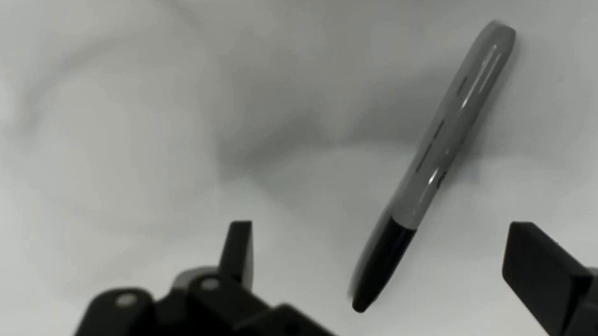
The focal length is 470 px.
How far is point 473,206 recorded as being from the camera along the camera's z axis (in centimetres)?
21.0

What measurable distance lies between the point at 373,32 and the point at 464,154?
0.213 feet

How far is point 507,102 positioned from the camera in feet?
0.63

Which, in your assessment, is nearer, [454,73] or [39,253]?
[454,73]

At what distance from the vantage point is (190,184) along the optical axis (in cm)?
20.8

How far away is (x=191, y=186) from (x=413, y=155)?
0.321 ft

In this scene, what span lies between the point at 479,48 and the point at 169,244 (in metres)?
0.16

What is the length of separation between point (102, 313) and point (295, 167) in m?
0.12

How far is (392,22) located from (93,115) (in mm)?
127

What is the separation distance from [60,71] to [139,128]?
0.04 metres

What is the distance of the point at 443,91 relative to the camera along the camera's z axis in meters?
0.19

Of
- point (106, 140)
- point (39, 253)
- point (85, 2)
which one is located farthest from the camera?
point (39, 253)

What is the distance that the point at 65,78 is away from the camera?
0.623 feet

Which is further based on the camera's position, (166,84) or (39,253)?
(39,253)

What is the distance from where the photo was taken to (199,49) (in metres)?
0.18

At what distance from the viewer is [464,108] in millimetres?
190

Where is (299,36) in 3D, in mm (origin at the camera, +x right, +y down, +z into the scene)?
(0, -51, 182)

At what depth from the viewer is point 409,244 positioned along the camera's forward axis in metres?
0.22

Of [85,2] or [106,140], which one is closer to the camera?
[85,2]

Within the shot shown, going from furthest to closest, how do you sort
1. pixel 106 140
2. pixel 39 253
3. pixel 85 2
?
pixel 39 253, pixel 106 140, pixel 85 2

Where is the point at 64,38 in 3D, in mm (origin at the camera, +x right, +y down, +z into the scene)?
(-91, -51, 184)

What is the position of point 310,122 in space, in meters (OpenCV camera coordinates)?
(0.005, -0.019, 0.196)

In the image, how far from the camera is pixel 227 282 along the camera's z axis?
0.12 m
